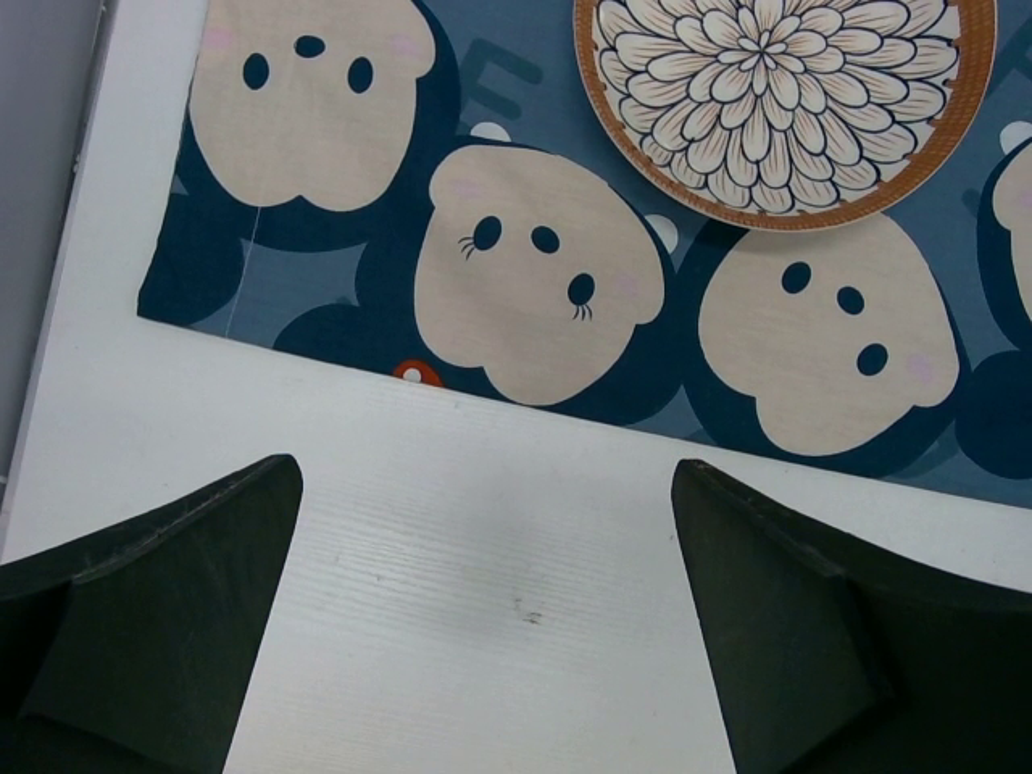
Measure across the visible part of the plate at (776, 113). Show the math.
True size ≈ 18.3 cm
Edge pixels: (599, 115), (974, 115)
Size in the image = 974 − 599 = 375 px
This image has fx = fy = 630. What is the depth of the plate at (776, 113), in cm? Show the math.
Depth = focal length × true size / size in the image = 630 × 18.3 / 375 = 30.7 cm
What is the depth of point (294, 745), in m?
0.33
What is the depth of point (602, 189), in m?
0.33
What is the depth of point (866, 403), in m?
0.33
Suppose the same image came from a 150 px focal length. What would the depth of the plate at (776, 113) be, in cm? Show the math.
Depth = focal length × true size / size in the image = 150 × 18.3 / 375 = 7.3 cm
